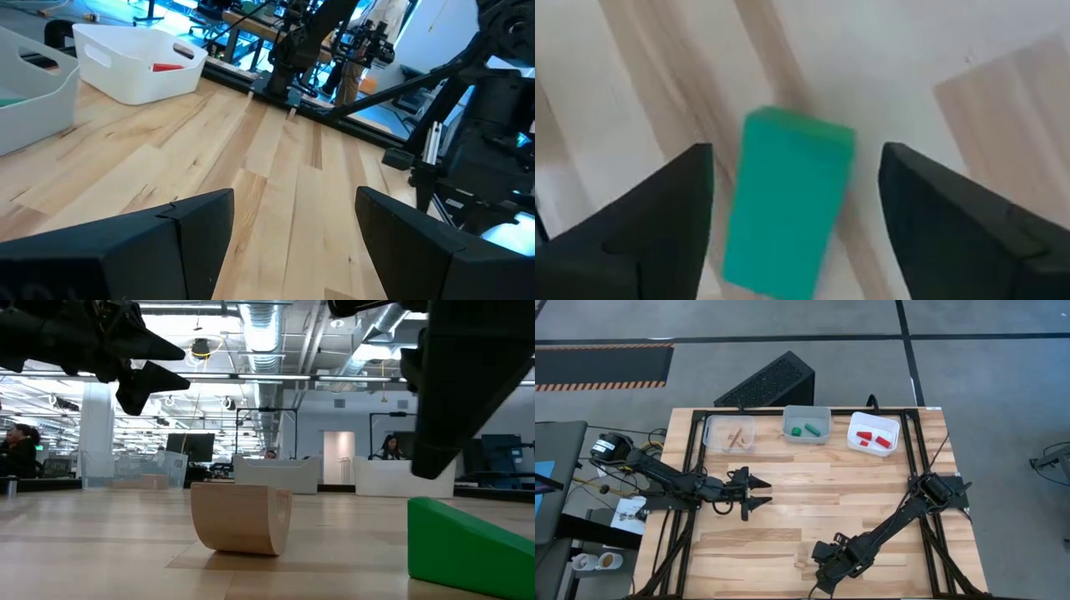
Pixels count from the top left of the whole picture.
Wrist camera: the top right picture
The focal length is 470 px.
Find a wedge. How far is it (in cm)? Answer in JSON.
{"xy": [786, 201], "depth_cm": 12.6}
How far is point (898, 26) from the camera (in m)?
0.135
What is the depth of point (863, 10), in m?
0.137
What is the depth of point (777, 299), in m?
0.141
